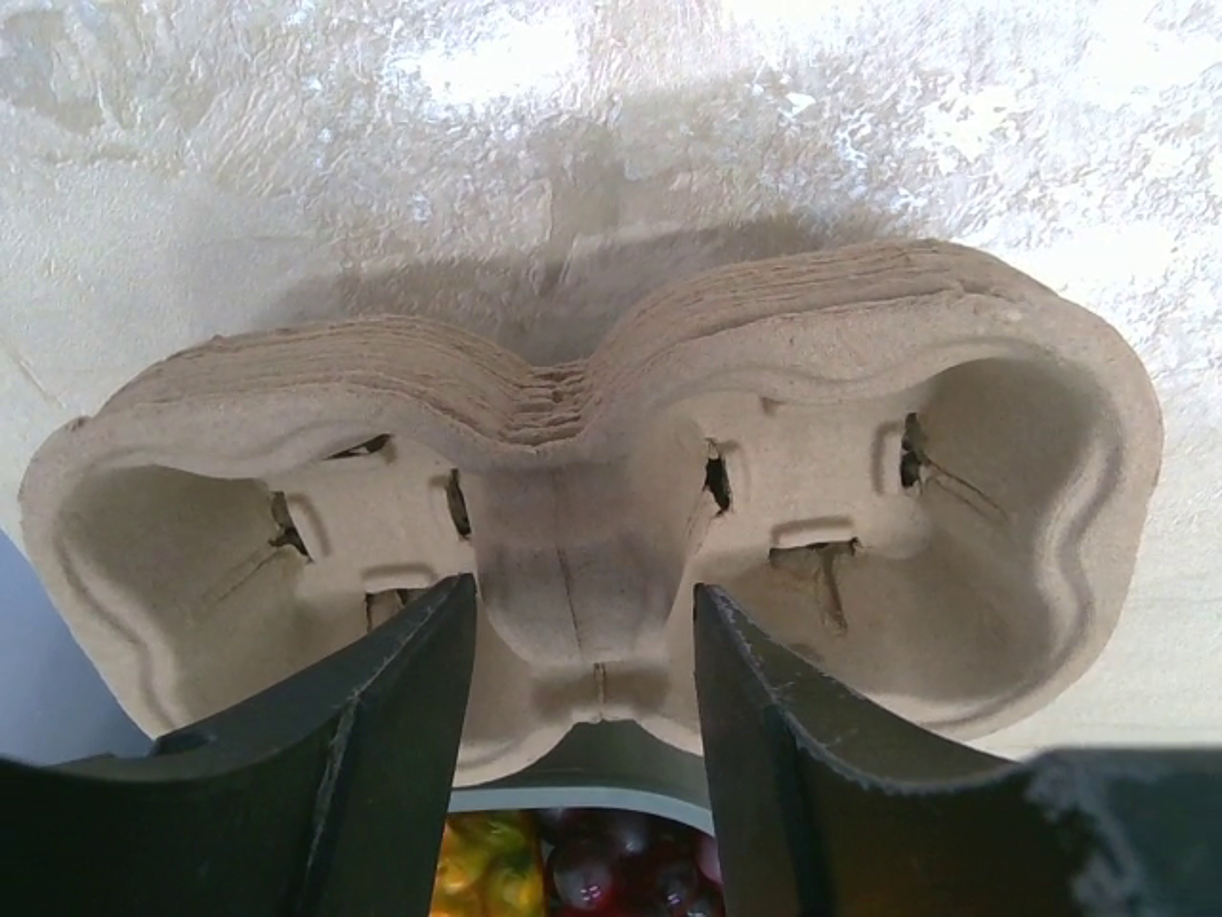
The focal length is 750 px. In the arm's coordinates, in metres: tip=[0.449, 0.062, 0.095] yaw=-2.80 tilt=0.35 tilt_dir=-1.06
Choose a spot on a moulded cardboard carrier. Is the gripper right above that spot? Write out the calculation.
Moulded cardboard carrier: pixel (575, 440)
Going straight down, the gripper lands at: (582, 587)
Gap right in the image ≈ -0.001 m
Gap up in the image ≈ 0.034 m
Image right, in the arm's axes = (cos(yaw), sin(yaw)) = (cos(-2.80), sin(-2.80)) = (-0.942, -0.335)
Image up, in the arm's axes = (-sin(yaw), cos(yaw)) = (0.335, -0.942)
Move = gap right · image right + gap up · image up = -0.001 · (-0.942, -0.335) + 0.034 · (0.335, -0.942) = (0.012, -0.032) m
New position = tip + move = (0.449, 0.062) + (0.012, -0.032) = (0.461, 0.030) m
Distance to move = √(0.012² + (-0.032)²) = 0.034 m
Lined up (within 0.02 m)? 0.034 ≥ 0.02, so no
